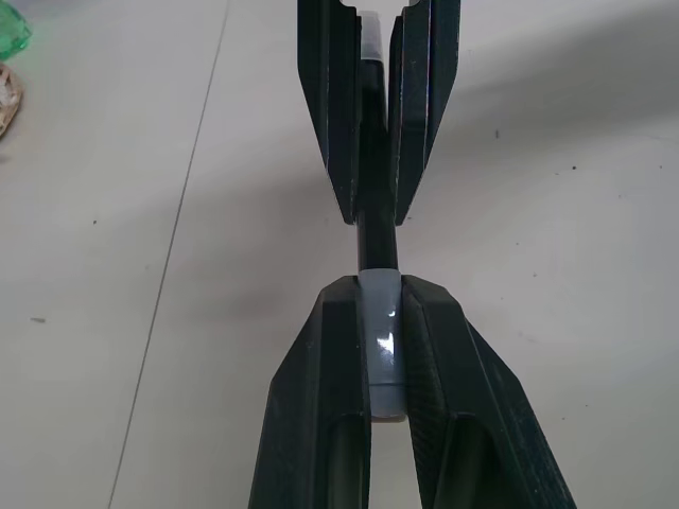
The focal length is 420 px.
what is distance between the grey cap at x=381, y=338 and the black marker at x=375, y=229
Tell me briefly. Approximately 2.8 centimetres.
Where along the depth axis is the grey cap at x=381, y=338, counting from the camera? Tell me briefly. Roughly 8.6 centimetres from the viewpoint.
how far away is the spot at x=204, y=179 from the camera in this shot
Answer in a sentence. It's roughly 27.4 centimetres from the lens.
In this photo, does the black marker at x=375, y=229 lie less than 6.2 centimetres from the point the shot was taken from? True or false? False.
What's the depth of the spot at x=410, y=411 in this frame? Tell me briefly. About 7.8 centimetres.
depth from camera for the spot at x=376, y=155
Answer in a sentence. It's 11.1 centimetres away.
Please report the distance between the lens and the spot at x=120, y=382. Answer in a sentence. That's 21.5 centimetres.
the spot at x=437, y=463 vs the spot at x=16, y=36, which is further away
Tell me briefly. The spot at x=16, y=36.
